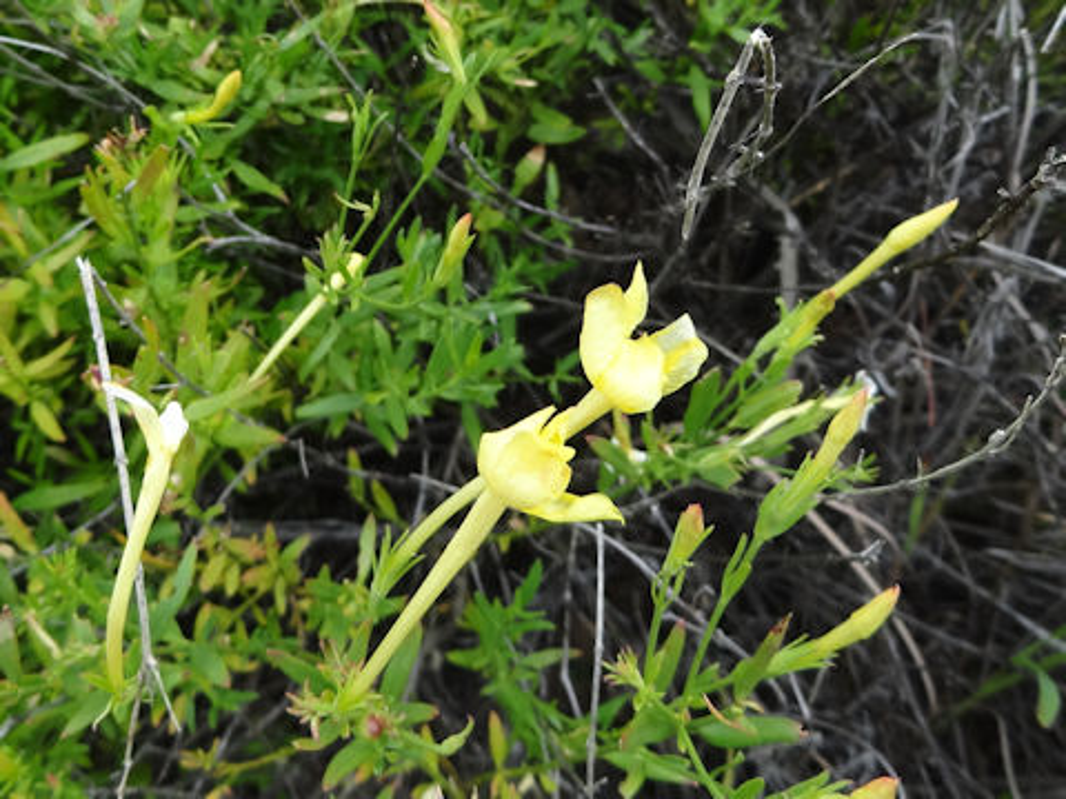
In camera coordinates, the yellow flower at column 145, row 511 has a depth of 10 inches.
